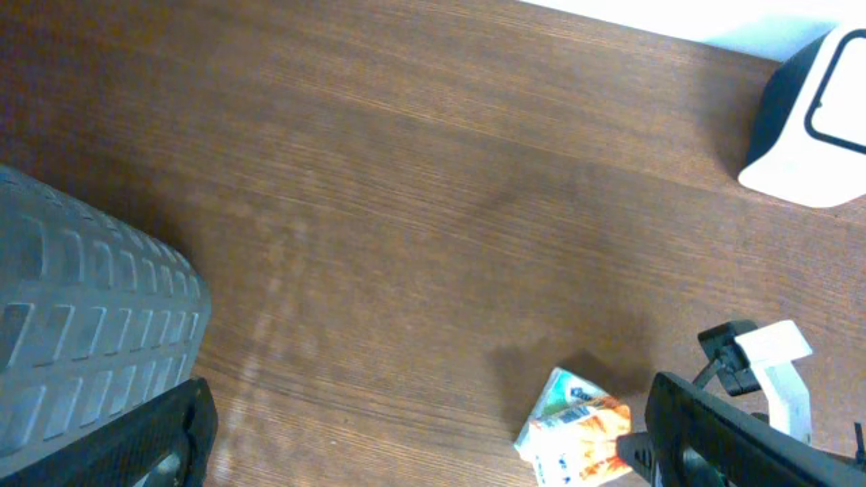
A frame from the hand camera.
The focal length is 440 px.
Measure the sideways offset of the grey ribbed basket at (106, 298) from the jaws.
6.6 in to the left

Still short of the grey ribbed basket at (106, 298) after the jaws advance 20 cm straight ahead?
no

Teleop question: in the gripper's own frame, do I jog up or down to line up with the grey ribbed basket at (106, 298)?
down

